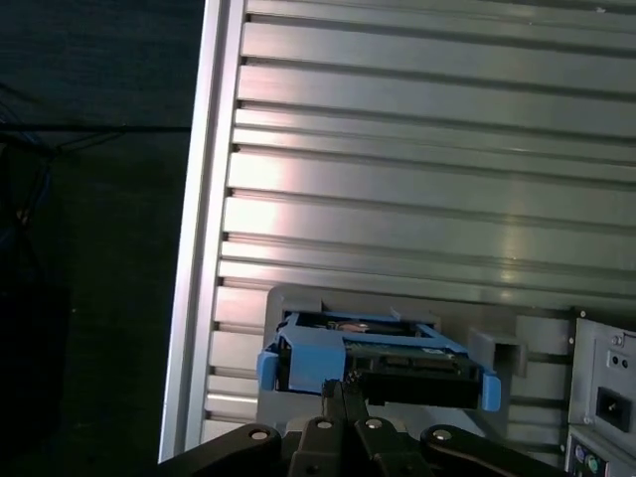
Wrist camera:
Between the spot at pixel <302, 70> and the spot at pixel <347, 361>, the one lying at greater depth is the spot at pixel <302, 70>.
The disk at <374, 353> is at a depth of 7.8 inches.
The range from the camera to the spot at pixel <489, 86> is 13.9 inches.
Taking depth into account, the disk at <374, 353> and the spot at pixel <347, 361> are 0.6 inches apart.
